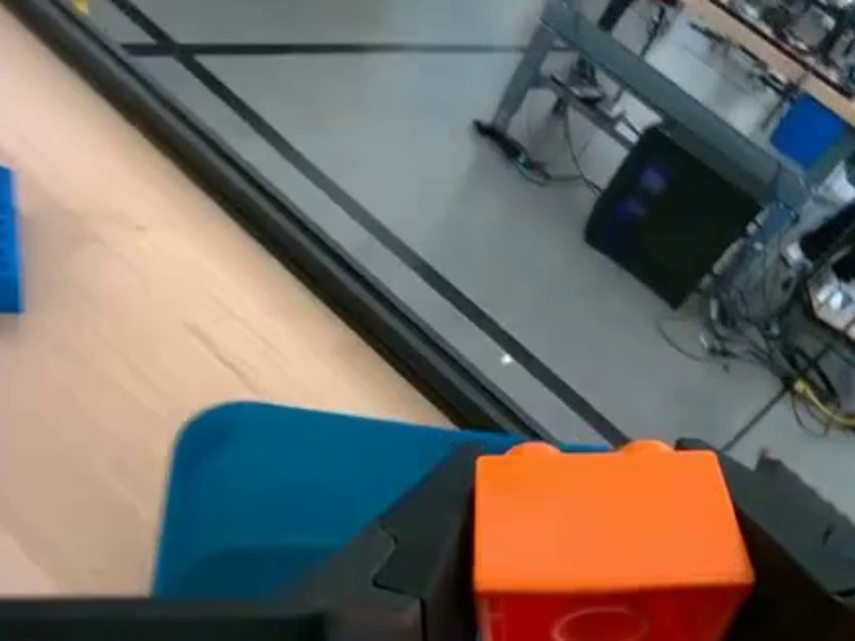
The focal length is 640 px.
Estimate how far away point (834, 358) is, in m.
2.593
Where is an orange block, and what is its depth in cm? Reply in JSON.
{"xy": [610, 541], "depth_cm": 7.3}
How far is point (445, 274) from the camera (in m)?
1.848
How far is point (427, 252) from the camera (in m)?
1.875
